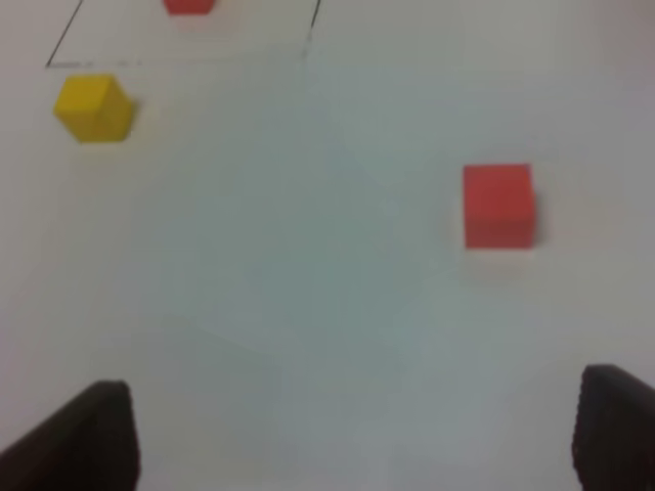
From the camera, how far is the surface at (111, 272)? I'd estimate 431 mm.
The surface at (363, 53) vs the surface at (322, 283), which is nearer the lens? The surface at (322, 283) is nearer the lens.
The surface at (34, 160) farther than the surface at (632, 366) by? The surface at (34, 160) is 172 mm farther back.
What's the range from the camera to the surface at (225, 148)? Roughly 478 mm.
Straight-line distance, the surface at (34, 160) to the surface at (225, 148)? roughly 161 mm
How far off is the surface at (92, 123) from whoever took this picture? Close to 488 mm.
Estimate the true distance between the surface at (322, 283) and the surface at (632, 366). They're about 181 mm apart.
